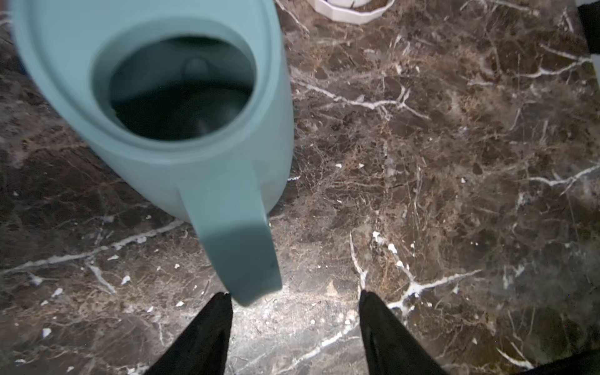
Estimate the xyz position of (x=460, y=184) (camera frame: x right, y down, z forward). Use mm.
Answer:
(224, 3, 285)

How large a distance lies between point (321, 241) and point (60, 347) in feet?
0.828

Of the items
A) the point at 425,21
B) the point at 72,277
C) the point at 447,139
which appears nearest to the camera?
the point at 72,277

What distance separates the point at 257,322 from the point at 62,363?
168 mm

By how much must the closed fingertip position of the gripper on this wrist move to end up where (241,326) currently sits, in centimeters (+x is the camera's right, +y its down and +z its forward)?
(-5.3, 8.6, 11.7)

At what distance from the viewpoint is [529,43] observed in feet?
1.140

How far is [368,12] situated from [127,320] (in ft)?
1.375

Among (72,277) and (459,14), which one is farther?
(459,14)

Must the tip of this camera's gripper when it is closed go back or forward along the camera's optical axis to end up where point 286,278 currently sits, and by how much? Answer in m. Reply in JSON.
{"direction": "forward", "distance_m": 0.131}

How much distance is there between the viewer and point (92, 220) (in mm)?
201

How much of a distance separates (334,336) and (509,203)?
296 millimetres

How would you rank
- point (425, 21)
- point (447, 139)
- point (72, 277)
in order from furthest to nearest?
point (425, 21) → point (447, 139) → point (72, 277)

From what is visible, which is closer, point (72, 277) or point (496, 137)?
point (72, 277)

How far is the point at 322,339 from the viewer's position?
22.5 centimetres

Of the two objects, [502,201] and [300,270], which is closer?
[300,270]

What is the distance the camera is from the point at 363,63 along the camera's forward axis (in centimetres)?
28.2

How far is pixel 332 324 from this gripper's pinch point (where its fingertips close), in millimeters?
169

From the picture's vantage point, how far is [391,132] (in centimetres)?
27.6

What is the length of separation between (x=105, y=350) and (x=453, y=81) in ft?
1.655

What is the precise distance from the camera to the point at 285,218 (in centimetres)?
23.5

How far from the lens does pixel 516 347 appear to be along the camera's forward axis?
26.6 cm

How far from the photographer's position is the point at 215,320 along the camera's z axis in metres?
0.078

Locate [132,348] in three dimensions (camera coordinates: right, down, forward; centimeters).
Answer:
(-14.9, 14.4, 19.3)

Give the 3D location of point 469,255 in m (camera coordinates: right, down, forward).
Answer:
(0.227, 0.090, 0.272)

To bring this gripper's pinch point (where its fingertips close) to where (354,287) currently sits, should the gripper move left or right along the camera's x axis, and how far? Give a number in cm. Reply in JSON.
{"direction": "right", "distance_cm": 6.8}

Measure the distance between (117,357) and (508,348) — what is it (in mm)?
438

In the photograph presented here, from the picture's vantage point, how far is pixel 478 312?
263 millimetres
